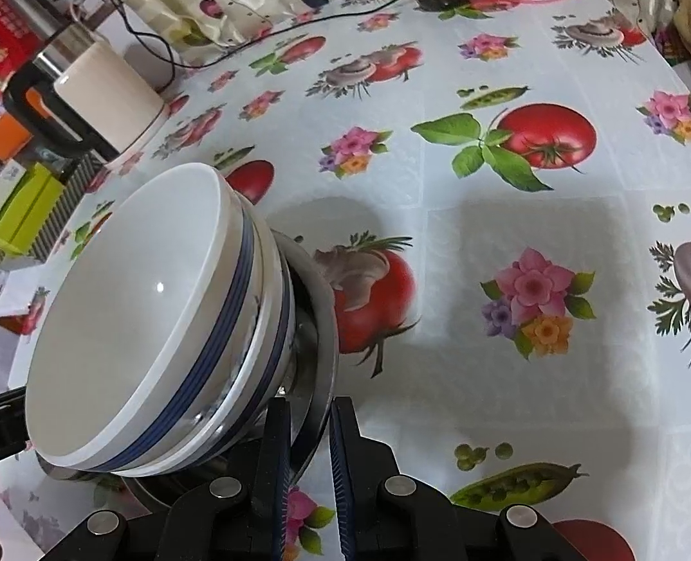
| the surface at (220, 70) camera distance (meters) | 0.55 |
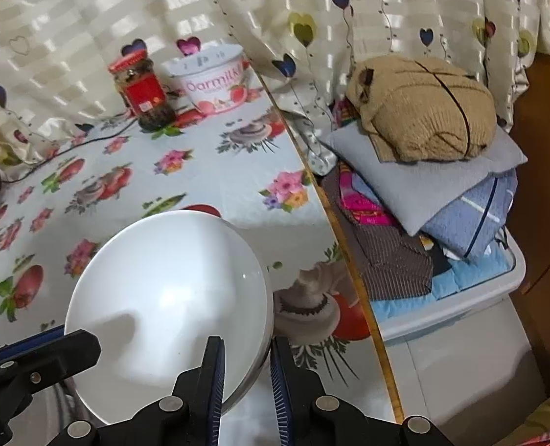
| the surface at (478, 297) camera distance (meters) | 0.50 |
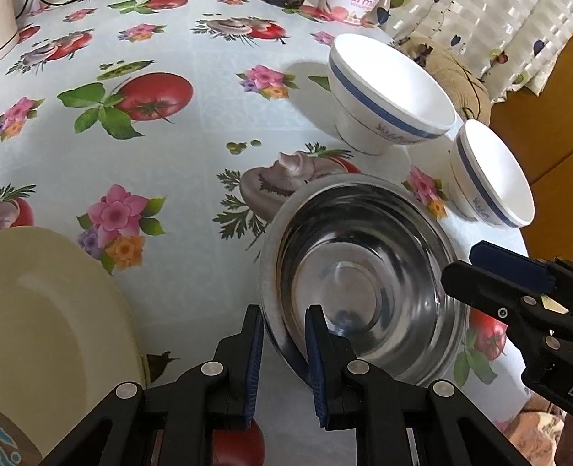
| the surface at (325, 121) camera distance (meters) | 0.23 |
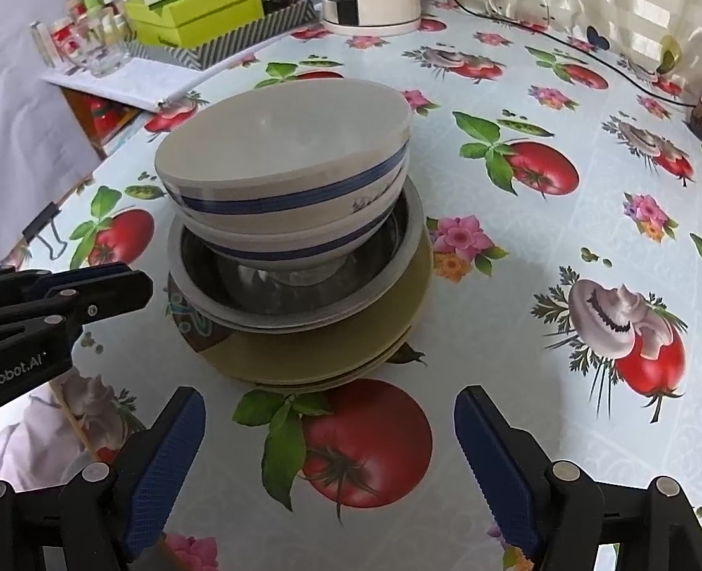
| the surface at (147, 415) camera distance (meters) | 0.20 |
